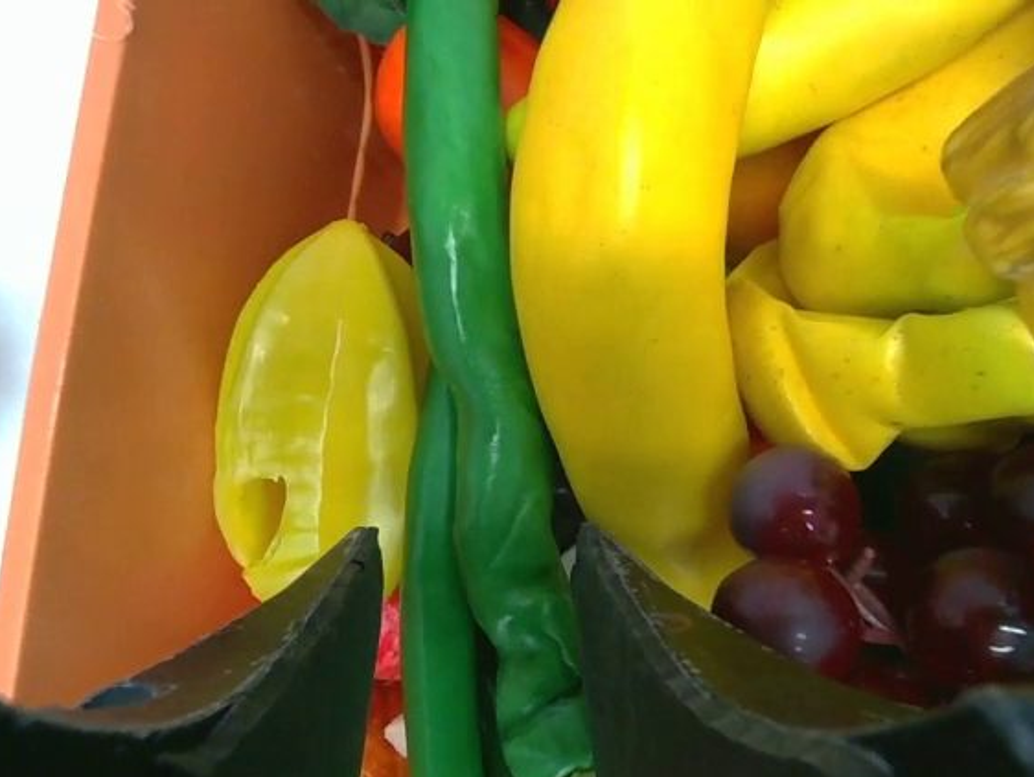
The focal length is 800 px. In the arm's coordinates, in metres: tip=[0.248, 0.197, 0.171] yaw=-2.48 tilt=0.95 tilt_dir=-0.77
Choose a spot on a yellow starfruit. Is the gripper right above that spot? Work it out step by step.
Yellow starfruit: at (317, 396)
Going straight down, the gripper lands at: (476, 544)
Error right in the picture ≈ -0.036 m
Error up in the picture ≈ 0.030 m
Picture right, in the arm's axes = (cos(yaw), sin(yaw)) = (cos(-2.48), sin(-2.48)) = (-0.789, -0.614)
Picture up, in the arm's axes = (-sin(yaw), cos(yaw)) = (0.614, -0.789)
Move = error right × picture right + error up × picture up = -0.036 × (-0.789, -0.614) + 0.030 × (0.614, -0.789) = (0.047, -0.002) m
New position = tip + move = (0.248, 0.197) + (0.047, -0.002) = (0.295, 0.195) m
Distance to move = √(0.047² + (-0.002)²) = 0.047 m
Lined up (within 0.02 m)? 0.047 ≥ 0.02, so no
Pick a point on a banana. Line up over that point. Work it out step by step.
Banana: at (622, 240)
Going straight down, the gripper lands at: (476, 544)
Error right in the picture ≈ 0.028 m
Error up in the picture ≈ 0.048 m
Picture right, in the arm's axes = (cos(yaw), sin(yaw)) = (cos(-2.48), sin(-2.48)) = (-0.789, -0.614)
Picture up, in the arm's axes = (-sin(yaw), cos(yaw)) = (0.614, -0.789)
Move = error right × picture right + error up × picture up = 0.028 × (-0.789, -0.614) + 0.048 × (0.614, -0.789) = (0.007, -0.055) m
New position = tip + move = (0.248, 0.197) + (0.007, -0.055) = (0.255, 0.142) m
Distance to move = √(0.007² + (-0.055)²) = 0.055 m
Lined up before moving (within 0.02 m)? 0.055 ≥ 0.02, so no
